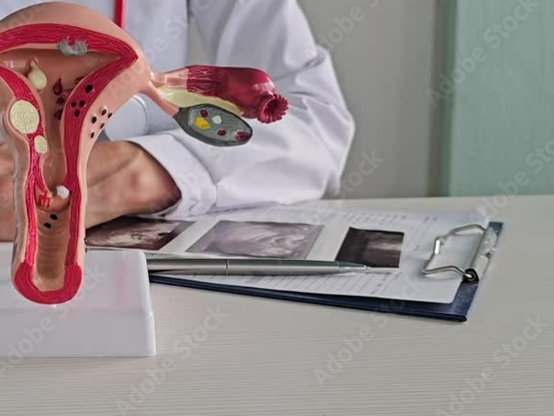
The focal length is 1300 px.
The real-world distance between the pen @ (250, 266) and the blue folder @ (322, 299) is approximately 5.1 cm.
The blue folder @ (322, 299) is at a depth of 64.1 cm.
The span of the pen @ (250, 266) from edge to edge is 0.8 cm.
Measured from the camera, the fallopian tube model @ (64, 117) is 60.8 cm away.
